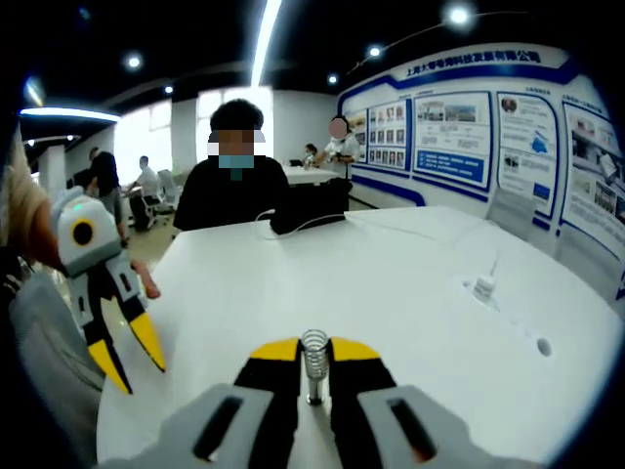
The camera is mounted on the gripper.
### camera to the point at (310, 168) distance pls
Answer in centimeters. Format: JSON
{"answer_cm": 249.0}

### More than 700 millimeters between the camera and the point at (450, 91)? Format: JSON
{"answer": true}

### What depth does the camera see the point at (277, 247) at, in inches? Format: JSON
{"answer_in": 17.9}

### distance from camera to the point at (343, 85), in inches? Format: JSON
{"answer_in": 140.6}

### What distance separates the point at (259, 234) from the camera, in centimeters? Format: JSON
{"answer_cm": 52.4}

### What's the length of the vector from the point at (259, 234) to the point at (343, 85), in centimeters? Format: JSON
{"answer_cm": 467.5}

